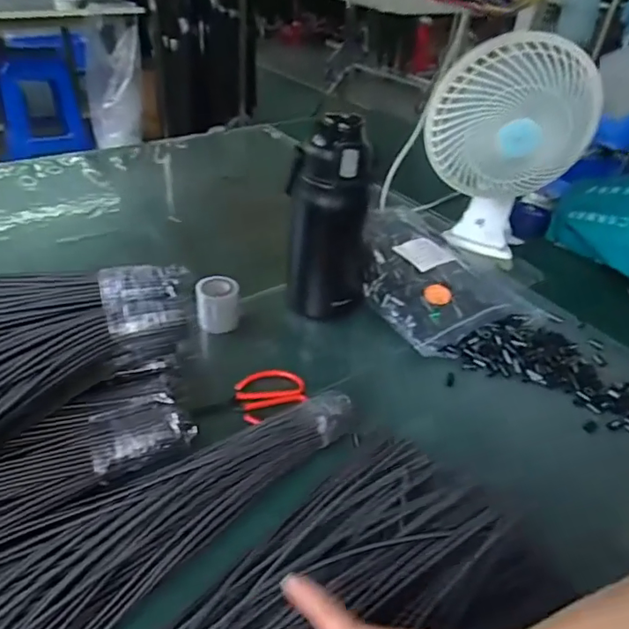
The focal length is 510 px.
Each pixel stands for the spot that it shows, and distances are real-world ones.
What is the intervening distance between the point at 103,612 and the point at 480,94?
653 mm

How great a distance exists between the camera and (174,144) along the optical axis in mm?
1124

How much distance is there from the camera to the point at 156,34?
2024mm

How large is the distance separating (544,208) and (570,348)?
38.7cm

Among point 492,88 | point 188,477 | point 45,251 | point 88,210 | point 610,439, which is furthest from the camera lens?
point 88,210

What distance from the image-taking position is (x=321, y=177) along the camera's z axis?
0.54m

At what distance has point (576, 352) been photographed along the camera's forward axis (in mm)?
622

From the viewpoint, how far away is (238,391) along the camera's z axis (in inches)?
20.89

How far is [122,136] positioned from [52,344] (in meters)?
2.42

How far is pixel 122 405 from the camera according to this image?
452mm

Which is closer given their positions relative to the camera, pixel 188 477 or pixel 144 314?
pixel 188 477

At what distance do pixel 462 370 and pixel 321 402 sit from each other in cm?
19.6

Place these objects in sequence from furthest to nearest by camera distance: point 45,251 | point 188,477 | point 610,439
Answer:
point 45,251 → point 610,439 → point 188,477

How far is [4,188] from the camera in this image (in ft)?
2.84

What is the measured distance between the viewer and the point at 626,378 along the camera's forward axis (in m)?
0.59

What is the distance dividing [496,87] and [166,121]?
1.85m

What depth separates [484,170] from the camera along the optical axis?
68.5cm

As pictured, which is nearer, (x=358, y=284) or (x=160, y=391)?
(x=160, y=391)

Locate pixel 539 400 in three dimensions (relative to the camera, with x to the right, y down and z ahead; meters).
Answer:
(0.248, 0.095, 0.561)

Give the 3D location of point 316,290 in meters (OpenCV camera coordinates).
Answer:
(0.003, -0.030, 0.635)

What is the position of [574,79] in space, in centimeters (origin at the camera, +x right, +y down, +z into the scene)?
(30.9, -27.9, 60.4)

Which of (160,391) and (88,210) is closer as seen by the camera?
(160,391)

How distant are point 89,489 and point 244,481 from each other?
12.3 cm
